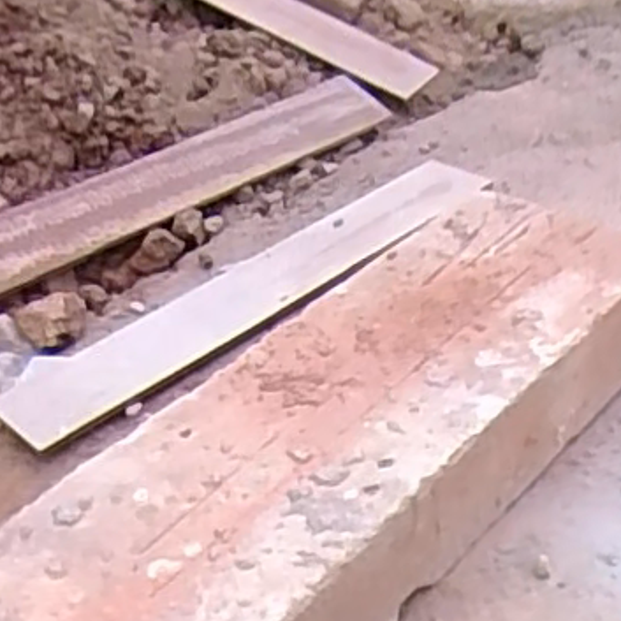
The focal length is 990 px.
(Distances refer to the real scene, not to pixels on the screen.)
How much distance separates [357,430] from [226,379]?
0.402 ft

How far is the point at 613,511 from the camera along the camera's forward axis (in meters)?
0.704

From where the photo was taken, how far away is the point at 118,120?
1233 mm

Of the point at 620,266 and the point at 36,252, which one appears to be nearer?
the point at 620,266

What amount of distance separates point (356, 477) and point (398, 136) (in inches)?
30.01

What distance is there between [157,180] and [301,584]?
70.3 centimetres

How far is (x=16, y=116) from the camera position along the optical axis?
119.1 centimetres

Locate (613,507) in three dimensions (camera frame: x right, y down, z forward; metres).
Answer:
(0.218, 0.142, 0.708)

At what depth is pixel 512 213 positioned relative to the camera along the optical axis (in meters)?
0.872

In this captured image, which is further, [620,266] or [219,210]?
[219,210]

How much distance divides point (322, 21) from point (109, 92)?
39.4cm

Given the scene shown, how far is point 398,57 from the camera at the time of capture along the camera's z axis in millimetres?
1463

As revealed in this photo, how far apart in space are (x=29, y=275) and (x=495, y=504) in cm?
57.2

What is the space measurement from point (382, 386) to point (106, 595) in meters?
0.240

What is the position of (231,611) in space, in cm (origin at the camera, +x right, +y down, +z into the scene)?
(-4.4, 16.7, 54.4)

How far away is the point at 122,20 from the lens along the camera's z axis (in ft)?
4.627

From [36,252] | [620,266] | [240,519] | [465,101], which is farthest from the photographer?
[465,101]

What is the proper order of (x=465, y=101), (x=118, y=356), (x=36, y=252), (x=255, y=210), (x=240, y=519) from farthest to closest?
(x=465, y=101), (x=255, y=210), (x=36, y=252), (x=118, y=356), (x=240, y=519)

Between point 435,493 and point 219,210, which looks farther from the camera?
point 219,210

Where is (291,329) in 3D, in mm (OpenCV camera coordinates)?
(-15, 16, 762)

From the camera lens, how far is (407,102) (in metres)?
1.379

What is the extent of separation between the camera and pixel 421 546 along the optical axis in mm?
633

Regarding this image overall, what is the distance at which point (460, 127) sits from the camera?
1313 mm
